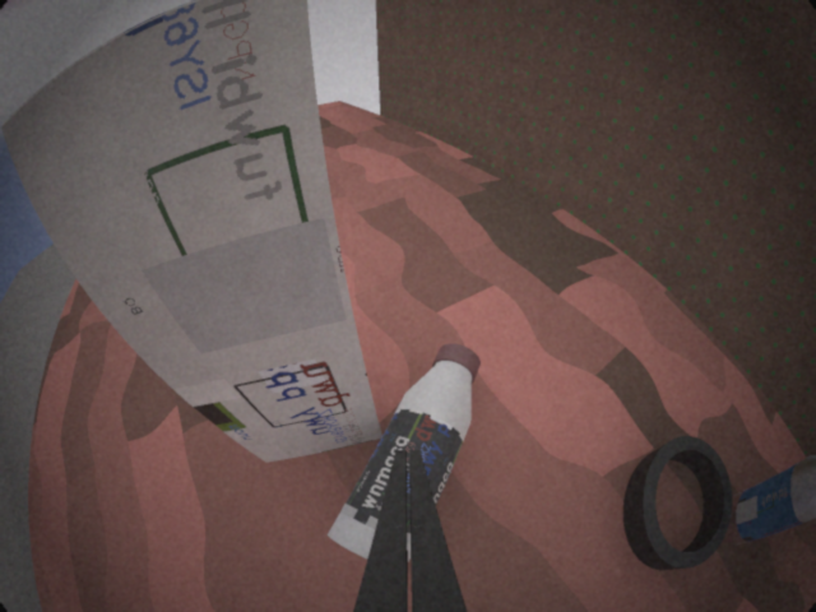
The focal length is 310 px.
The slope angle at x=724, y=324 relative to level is 90 degrees.
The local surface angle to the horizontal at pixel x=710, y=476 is 90 degrees.
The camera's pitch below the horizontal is 47 degrees.
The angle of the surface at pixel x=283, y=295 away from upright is 0 degrees.
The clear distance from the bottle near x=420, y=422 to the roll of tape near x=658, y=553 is 126mm.
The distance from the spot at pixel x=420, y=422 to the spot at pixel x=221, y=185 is 141mm.
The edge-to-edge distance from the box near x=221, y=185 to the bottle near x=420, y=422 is 5mm.
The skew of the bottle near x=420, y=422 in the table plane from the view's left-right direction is 65 degrees.
